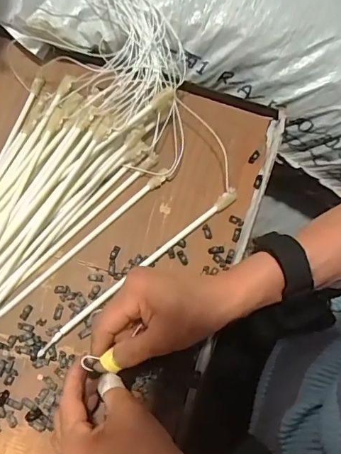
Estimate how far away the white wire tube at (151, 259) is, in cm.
42.5
